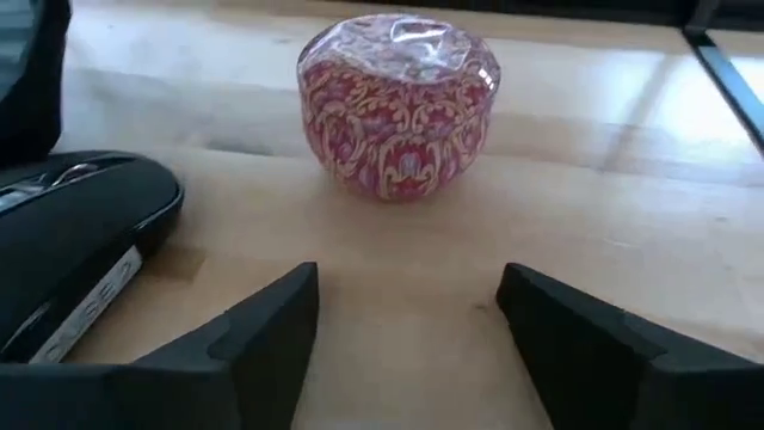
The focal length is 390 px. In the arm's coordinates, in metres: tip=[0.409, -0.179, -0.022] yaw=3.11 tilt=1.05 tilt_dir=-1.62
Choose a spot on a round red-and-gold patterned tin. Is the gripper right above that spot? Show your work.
Round red-and-gold patterned tin: at (396, 100)
Spot straight below the gripper: (415, 291)
Offset right in the image ≈ -0.007 m
Offset up in the image ≈ 0.036 m
Image right, in the arm's axes = (cos(yaw), sin(yaw)) = (cos(3.11), sin(3.11)) = (-1.000, 0.032)
Image up, in the arm's axes = (-sin(yaw), cos(yaw)) = (-0.032, -1.000)
Move = offset right × image right + offset up × image up = -0.007 × (-1.000, 0.032) + 0.036 × (-0.032, -1.000) = (0.006, -0.036) m
New position = tip + move = (0.409, -0.179) + (0.006, -0.036) = (0.415, -0.215) m
Distance to move = √(0.006² + (-0.036)²) = 0.036 m
Lined up (within 0.02 m)? 0.036 ≥ 0.02, so no
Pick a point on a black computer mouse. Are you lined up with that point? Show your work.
Black computer mouse: at (72, 240)
Spot straight below the gripper: (415, 291)
Offset right in the image ≈ -0.088 m
Offset up in the image ≈ 0.000 m
Image right, in the arm's axes = (cos(yaw), sin(yaw)) = (cos(3.11), sin(3.11)) = (-1.000, 0.032)
Image up, in the arm's axes = (-sin(yaw), cos(yaw)) = (-0.032, -1.000)
Move = offset right × image right + offset up × image up = -0.088 × (-1.000, 0.032) + 0.000 × (-0.032, -1.000) = (0.088, -0.003) m
New position = tip + move = (0.409, -0.179) + (0.088, -0.003) = (0.497, -0.182) m
Distance to move = √(0.088² + (-0.003)²) = 0.088 m
Lined up (within 0.02 m)? 0.088 ≥ 0.02, so no
